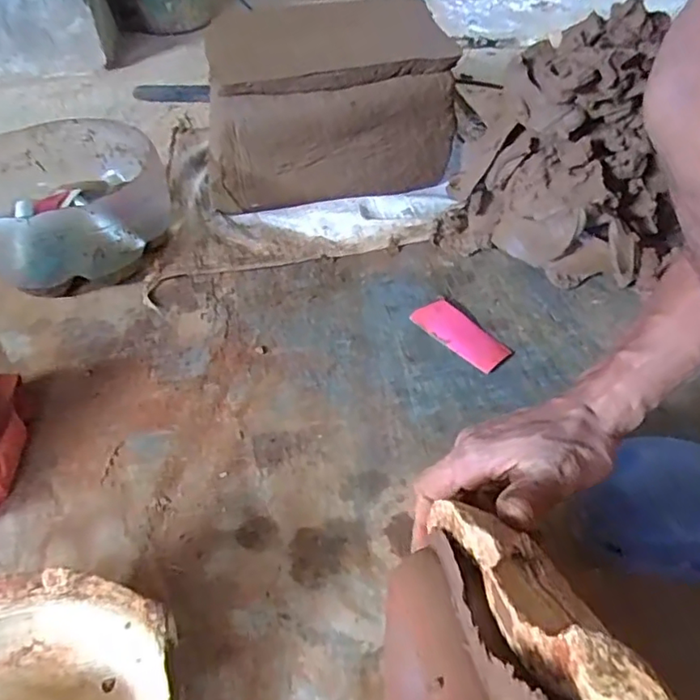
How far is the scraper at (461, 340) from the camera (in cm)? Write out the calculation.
Endpoints: (424, 306), (500, 365)
True size ~ 10.5 cm
Size in pixels = sqrt((500 - 424)**2 + (365 - 306)**2) = 96 px
Focal length ~ 560 px
Depth = focal length * true size / size in pixels = 560 * 10.5 / 96 = 61.2 cm
